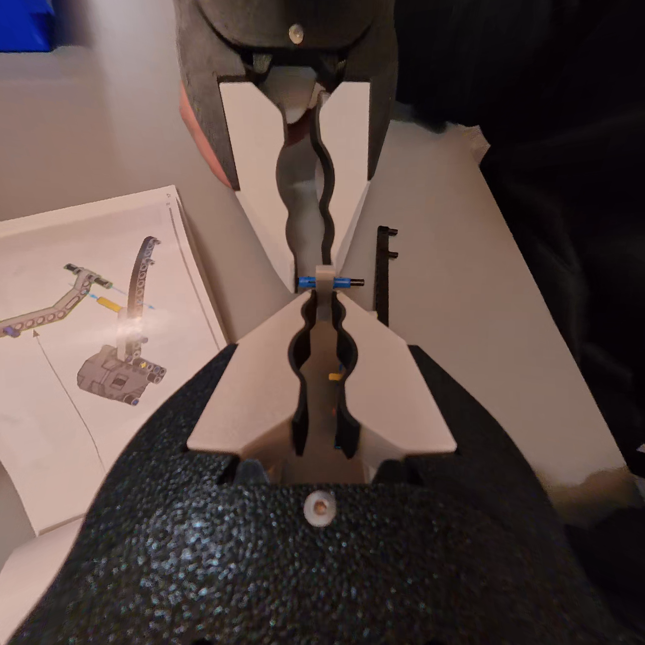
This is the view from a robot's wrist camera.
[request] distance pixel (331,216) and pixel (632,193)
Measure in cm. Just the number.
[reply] 22.4
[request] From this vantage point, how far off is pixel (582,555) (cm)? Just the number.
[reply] 18.8
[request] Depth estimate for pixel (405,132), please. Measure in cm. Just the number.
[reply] 26.1
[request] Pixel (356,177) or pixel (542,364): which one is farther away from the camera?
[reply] pixel (542,364)
